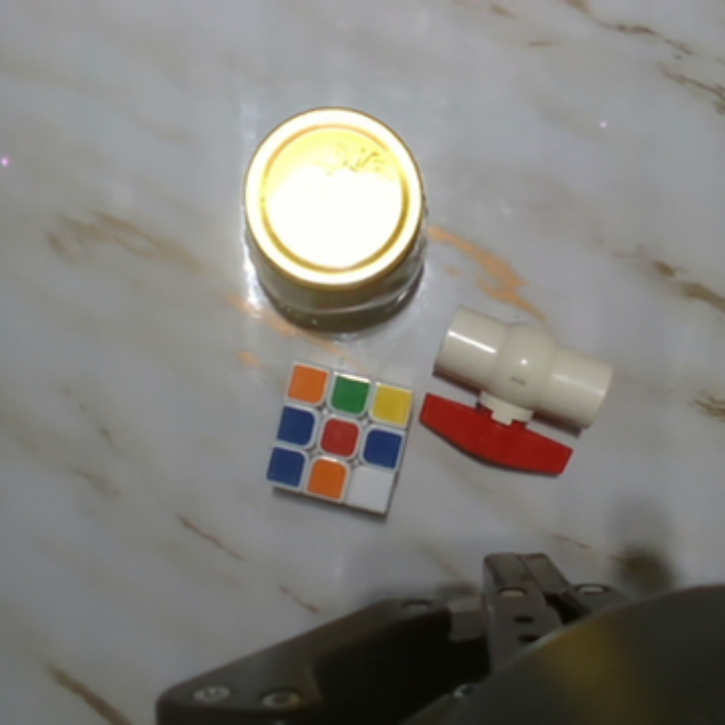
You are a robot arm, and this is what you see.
Q: The colour cube seen at (x=343, y=419) less wide than 8.9 cm? Write 1 for yes and 0 for no.
A: 1
Q: is the gold-lidded jar seen at (x=335, y=202) thinner than 20 cm across
Write 1 for yes and 0 for no.
A: 1
Q: how far away is the colour cube seen at (x=343, y=419) from the camera in this shot
(in centimeters) No need to be exact.
A: 39 cm.
